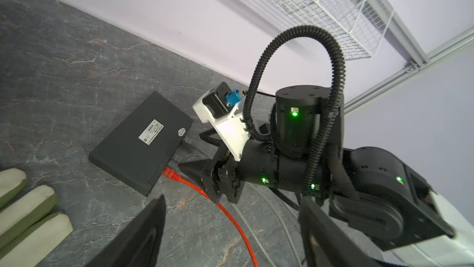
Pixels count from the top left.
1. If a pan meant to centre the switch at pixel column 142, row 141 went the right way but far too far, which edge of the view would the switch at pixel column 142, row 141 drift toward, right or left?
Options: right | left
right
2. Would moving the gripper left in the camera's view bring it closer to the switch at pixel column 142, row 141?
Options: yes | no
yes
